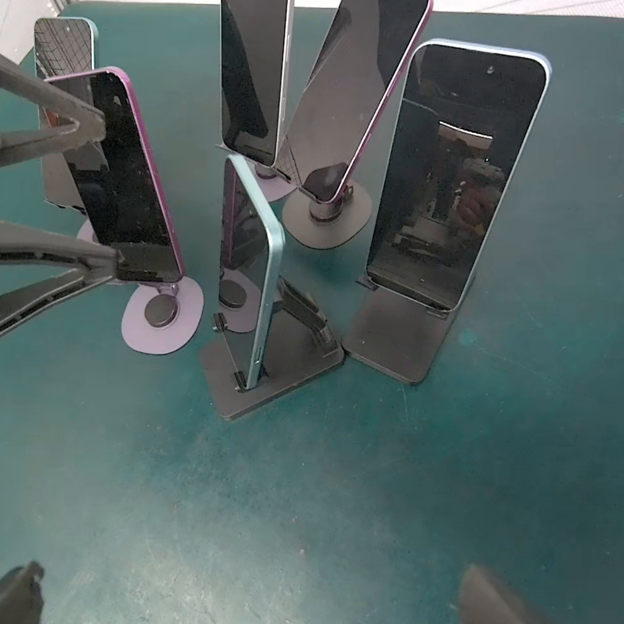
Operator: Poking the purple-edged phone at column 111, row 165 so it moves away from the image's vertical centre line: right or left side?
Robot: Right
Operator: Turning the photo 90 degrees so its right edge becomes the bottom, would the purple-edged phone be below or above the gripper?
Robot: Above
